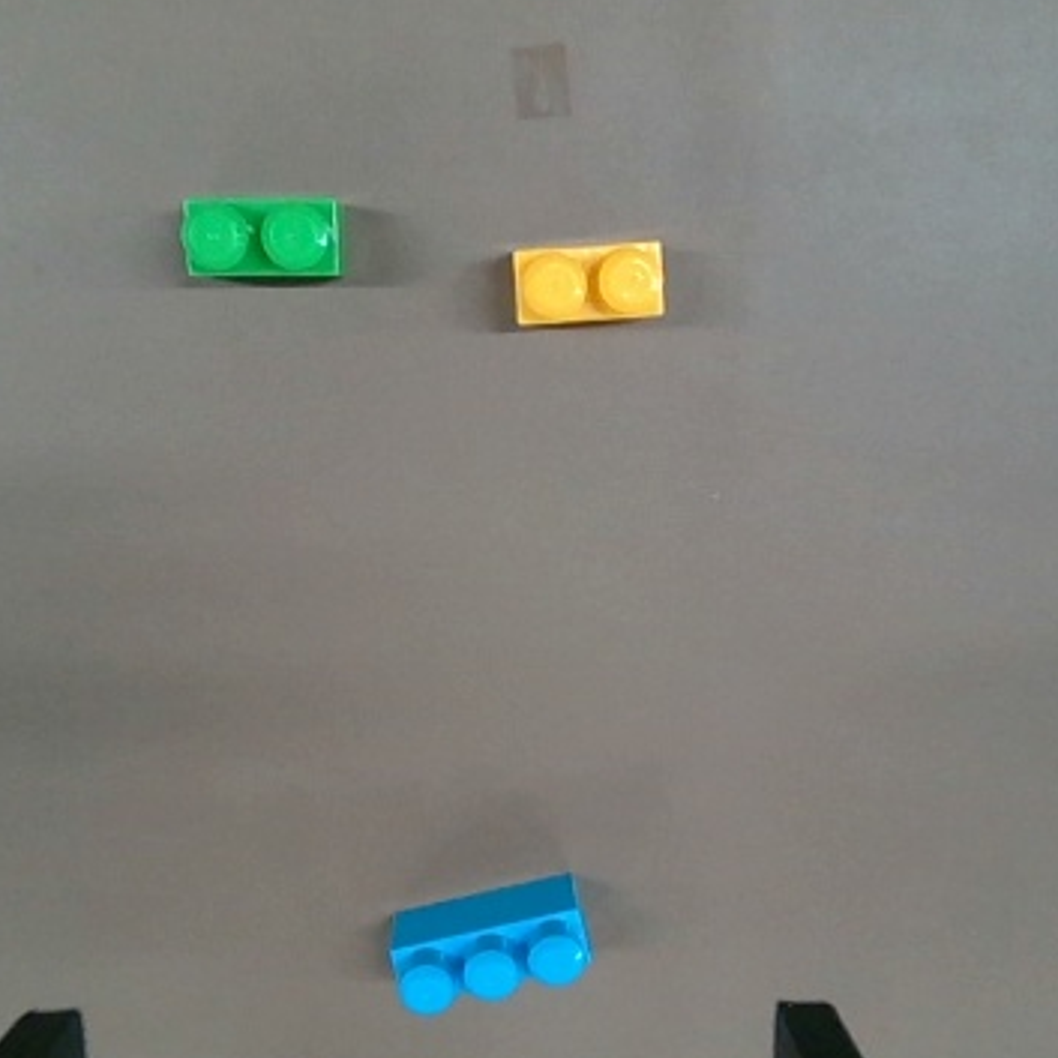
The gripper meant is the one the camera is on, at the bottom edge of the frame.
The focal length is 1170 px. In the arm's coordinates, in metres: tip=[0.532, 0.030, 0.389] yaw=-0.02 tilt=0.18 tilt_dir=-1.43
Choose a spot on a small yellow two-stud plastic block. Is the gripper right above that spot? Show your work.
Small yellow two-stud plastic block: pixel (564, 283)
Where the gripper would land: (461, 500)
Gap right in the image ≈ 0.046 m
Gap up in the image ≈ 0.099 m
Image right, in the arm's axes = (cos(yaw), sin(yaw)) = (cos(-0.02), sin(-0.02)) = (1.000, -0.020)
Image up, in the arm's axes = (-sin(yaw), cos(yaw)) = (0.020, 1.000)
Move = gap right × image right + gap up × image up = 0.046 × (1.000, -0.020) + 0.099 × (0.020, 1.000) = (0.048, 0.098) m
Target = tip + move = (0.532, 0.030) + (0.048, 0.098) = (0.580, 0.128) m
Length of the move = √(0.048² + 0.098²) = 0.109 m
Lined up (within 0.02 m)? 0.109 ≥ 0.02, so no
